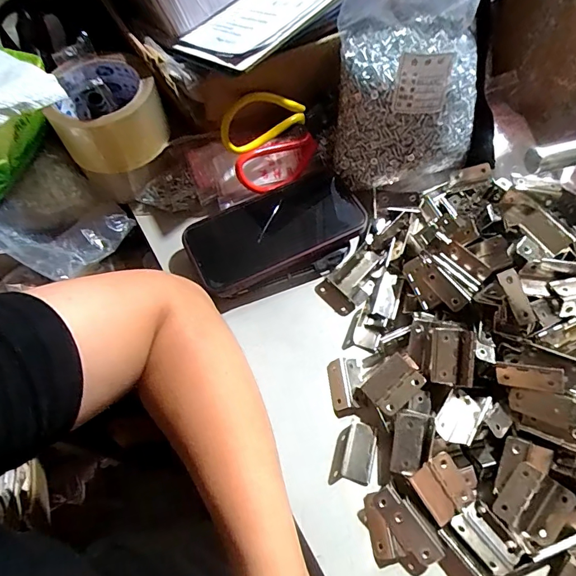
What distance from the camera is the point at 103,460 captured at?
825 millimetres

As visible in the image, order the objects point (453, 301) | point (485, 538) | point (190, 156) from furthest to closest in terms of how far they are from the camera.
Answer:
point (190, 156) > point (453, 301) > point (485, 538)

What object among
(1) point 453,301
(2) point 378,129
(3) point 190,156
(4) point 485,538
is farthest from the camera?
(3) point 190,156

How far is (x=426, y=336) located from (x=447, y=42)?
245mm

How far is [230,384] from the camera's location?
30.3 cm

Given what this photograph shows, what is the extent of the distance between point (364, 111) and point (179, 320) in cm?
24.1

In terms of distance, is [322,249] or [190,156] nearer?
[322,249]

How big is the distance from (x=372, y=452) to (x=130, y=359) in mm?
190

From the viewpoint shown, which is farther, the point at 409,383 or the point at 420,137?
the point at 420,137

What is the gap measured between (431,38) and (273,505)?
1.250 ft

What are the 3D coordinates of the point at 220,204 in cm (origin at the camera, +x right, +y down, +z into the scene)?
(-6.6, -8.2, 42.7)

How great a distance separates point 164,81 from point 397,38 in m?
0.201

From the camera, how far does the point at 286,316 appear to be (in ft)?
1.287

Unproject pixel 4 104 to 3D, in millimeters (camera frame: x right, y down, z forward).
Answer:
(-216, -140, 333)

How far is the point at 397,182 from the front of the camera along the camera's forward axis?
445 millimetres

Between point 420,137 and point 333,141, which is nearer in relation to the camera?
point 420,137

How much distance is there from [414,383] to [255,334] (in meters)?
0.140

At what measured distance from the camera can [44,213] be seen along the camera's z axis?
1.383 feet

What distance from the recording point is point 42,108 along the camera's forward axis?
0.356 meters

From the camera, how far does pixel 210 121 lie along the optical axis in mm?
411

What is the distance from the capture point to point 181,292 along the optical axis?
1.051 ft

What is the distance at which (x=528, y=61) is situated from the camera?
434 mm

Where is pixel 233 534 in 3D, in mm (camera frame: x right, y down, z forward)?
(-34, 152, 269)
